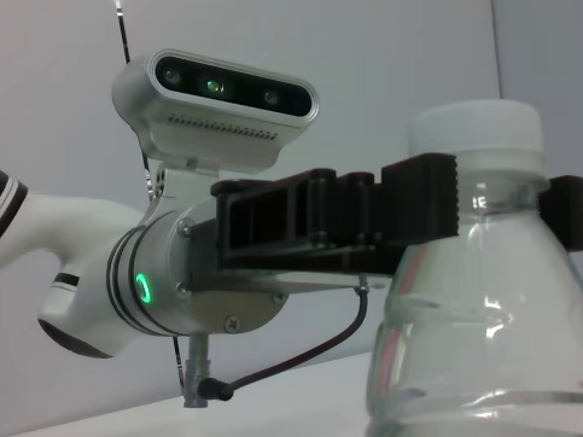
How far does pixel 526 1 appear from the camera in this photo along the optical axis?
72.7 centimetres

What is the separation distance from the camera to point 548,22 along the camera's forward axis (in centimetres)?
70.0

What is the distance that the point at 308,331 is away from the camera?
2.642 ft

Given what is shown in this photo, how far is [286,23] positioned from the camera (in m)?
0.758

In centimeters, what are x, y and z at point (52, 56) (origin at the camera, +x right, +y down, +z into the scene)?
(-23.0, -15.7, 71.0)

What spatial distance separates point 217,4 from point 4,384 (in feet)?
1.411

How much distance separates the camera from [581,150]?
0.691 metres

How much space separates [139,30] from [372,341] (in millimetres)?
415

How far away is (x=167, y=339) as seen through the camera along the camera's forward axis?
0.768 metres

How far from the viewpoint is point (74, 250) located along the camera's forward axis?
1.250 feet

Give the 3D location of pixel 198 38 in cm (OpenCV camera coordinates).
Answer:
(-9.4, -18.4, 74.2)

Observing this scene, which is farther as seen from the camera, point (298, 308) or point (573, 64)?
point (298, 308)

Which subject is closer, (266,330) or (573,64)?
(573,64)

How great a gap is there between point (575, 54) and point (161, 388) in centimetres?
52.5

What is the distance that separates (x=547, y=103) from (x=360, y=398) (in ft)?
1.130

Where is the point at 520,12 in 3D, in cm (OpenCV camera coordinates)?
(23.5, -21.1, 74.2)

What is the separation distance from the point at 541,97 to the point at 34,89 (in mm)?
501

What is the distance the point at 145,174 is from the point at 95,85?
10.0 cm

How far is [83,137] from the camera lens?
0.725 meters

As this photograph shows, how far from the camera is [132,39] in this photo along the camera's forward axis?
72.8 centimetres
